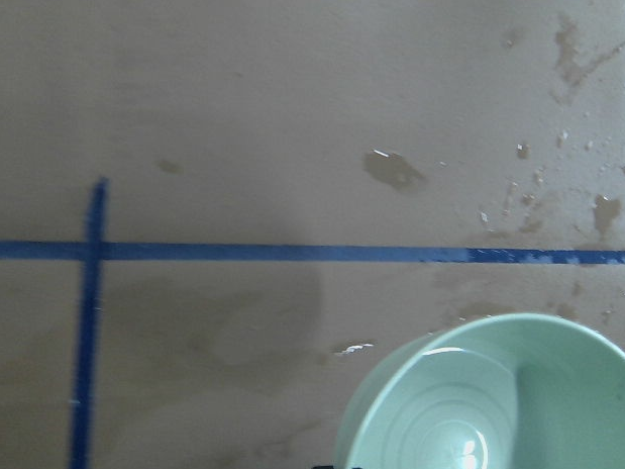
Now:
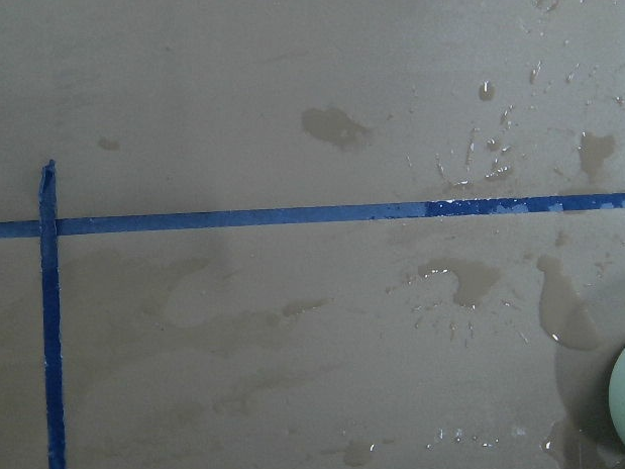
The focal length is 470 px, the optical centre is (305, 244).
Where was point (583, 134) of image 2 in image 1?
[597, 197]
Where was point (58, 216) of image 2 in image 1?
[105, 239]
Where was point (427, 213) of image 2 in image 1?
[470, 259]
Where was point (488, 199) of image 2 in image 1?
[520, 249]
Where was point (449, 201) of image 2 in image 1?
[489, 249]
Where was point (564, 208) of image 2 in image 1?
[580, 262]
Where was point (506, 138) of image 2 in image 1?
[537, 195]
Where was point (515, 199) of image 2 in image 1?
[542, 251]
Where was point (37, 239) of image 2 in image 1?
[79, 262]
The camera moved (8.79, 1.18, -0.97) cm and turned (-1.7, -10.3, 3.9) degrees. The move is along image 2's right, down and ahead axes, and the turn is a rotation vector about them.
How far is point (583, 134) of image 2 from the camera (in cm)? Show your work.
Same point in image 1: (597, 197)
Lens distortion: small
Corrected for the turn = (597, 197) rotated by (1.7, 10.3, -3.9) degrees = (727, 149)
Shift in x = 727 - 583 = 144 px
Pixels from centre = 727 - 305 = 422 px
Depth = (focal length * move right - pixels from centre * move ahead) / shift = (470 * 8.79 - 422 * (-0.97)) / 144 = (4131.3 - (-409.34)) / 144 = 4540.64 / 144 = 31.5 cm
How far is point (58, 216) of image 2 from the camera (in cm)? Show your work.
Same point in image 1: (105, 239)
Lens distortion: small
Corrected for the turn = (105, 239) rotated by (1.7, 10.3, -3.9) degrees = (198, 236)
Shift in x = 198 - 58 = 140 px
Pixels from centre = 198 - 305 = -107 px
Depth = (focal length * move right - pixels from centre * move ahead) / shift = (470 * 8.79 - (-107) * (-0.97)) / 140 = (4131.3 - 103.79) / 140 = 4027.51 / 140 = 28.8 cm
